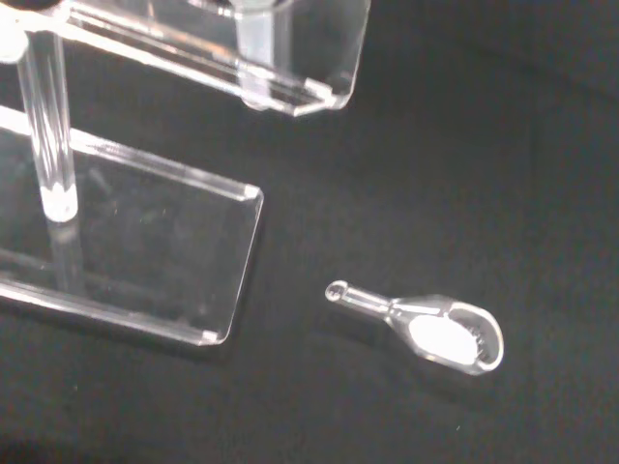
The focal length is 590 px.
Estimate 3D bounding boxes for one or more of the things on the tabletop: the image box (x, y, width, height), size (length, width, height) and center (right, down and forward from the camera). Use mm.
1. clear glass weighing funnel: [325, 280, 179, 95]; [103, 32, 20]; [60, 50, 336] mm

